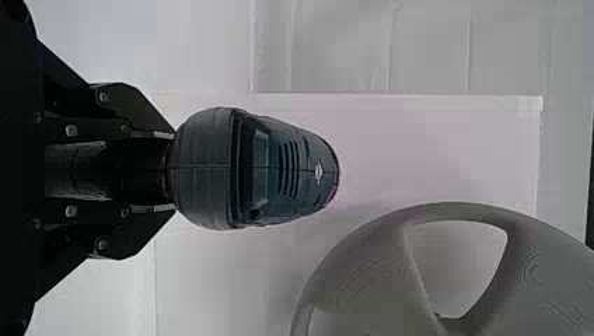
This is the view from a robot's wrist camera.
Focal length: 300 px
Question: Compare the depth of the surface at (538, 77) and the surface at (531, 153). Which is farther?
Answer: the surface at (538, 77)

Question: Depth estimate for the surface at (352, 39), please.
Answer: 880 millimeters

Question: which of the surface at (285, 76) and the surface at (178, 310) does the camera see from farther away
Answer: the surface at (285, 76)

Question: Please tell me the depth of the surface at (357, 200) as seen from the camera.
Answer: 317 millimeters

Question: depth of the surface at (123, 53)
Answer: 279 millimeters

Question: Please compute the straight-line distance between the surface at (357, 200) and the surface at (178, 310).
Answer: 228 millimeters

